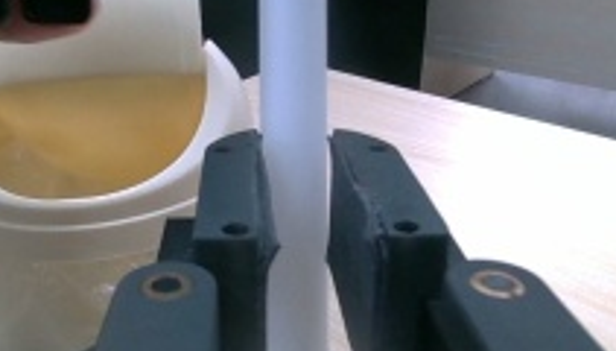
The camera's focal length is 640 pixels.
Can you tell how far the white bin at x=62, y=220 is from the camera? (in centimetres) From where the picture was taken, the white bin at x=62, y=220 is about 21.3 centimetres away.
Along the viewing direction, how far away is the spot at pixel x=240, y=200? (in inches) The spot at pixel x=240, y=200 appears at a camera distance of 3.3 inches.
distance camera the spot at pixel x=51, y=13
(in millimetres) The distance from the camera to the spot at pixel x=51, y=13 is 144 millimetres.
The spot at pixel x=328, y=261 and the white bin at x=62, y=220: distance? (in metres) The spot at pixel x=328, y=261 and the white bin at x=62, y=220 sit about 0.135 metres from each other.
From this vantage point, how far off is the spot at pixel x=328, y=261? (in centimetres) The z-distance from the camera to the spot at pixel x=328, y=261 is 11.0 centimetres.
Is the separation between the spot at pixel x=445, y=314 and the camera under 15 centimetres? yes
